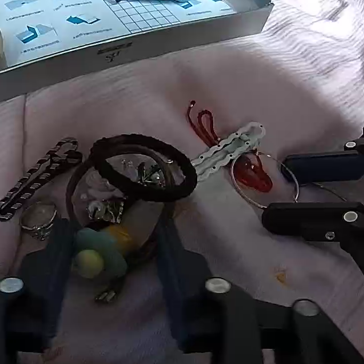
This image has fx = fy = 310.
From the point at [10, 229], how far is the point at [321, 228], in meters? Answer in JSON. Answer: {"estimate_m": 0.147}
how far away is the point at [324, 211] from the camera in this shot
(Unit: meters) Answer in JSON. Answer: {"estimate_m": 0.134}
I'd like to know the distance between the point at [324, 211] and the point at [218, 193]. (Unit: meters) Answer in JSON. Answer: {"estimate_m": 0.054}
